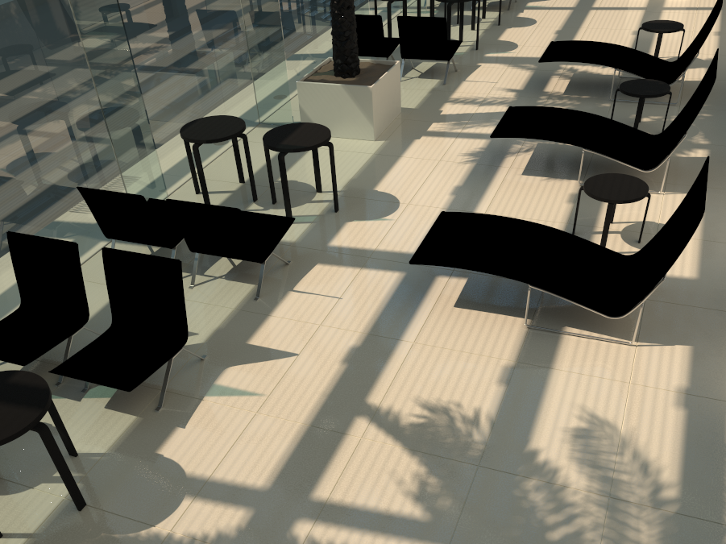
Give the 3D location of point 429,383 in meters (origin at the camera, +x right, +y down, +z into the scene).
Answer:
(0.50, 0.82, 5.16)

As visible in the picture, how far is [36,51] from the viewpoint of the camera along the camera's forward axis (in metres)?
6.29

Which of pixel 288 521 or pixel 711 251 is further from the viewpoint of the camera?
pixel 711 251

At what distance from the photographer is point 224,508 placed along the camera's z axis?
13.9 feet

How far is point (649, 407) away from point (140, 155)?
5.22m

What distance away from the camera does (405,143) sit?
9.05m

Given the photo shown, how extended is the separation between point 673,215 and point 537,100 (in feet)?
15.3

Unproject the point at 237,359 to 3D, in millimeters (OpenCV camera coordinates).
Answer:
(-1000, 687, 5549)

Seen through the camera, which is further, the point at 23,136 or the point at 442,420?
the point at 23,136

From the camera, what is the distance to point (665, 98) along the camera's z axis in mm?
9765

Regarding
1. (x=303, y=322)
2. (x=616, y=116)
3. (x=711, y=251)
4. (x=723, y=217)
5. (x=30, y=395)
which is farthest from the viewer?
(x=616, y=116)

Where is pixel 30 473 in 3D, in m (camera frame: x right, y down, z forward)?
(-2.26, 1.35, 4.59)

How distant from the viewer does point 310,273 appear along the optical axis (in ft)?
21.6

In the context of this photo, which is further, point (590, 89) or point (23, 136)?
point (590, 89)

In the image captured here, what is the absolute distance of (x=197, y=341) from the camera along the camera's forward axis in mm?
5783

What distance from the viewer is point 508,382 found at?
5132 millimetres

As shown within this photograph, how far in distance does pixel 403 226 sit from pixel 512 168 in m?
1.75

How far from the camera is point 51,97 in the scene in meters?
6.48

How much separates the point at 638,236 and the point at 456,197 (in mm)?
1894

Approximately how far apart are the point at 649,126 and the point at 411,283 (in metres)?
4.45

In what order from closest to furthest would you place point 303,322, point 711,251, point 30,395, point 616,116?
1. point 30,395
2. point 303,322
3. point 711,251
4. point 616,116

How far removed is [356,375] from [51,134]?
11.7 ft

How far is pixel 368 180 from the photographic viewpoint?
821 cm
